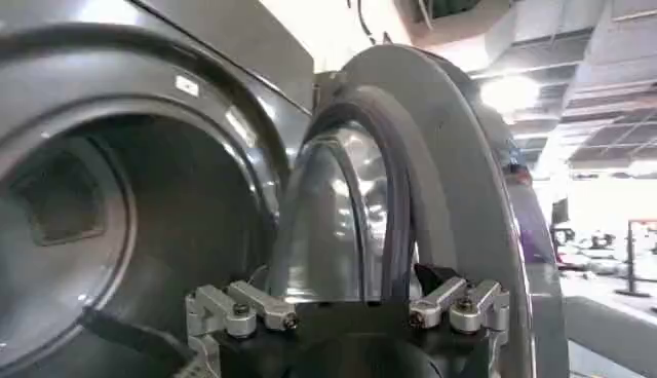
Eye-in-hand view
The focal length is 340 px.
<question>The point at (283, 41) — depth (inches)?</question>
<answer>It's roughly 25.1 inches from the lens.</answer>
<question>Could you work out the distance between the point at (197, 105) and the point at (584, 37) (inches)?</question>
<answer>Best guess: 281.6 inches.</answer>
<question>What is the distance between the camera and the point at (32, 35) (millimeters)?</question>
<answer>Close to 313 millimeters.</answer>
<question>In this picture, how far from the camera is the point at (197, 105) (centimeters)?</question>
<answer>Roughly 48.8 centimeters.</answer>
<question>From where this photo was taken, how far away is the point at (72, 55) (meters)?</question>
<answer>I'd estimate 0.343 meters.</answer>
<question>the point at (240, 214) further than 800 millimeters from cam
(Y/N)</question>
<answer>N</answer>
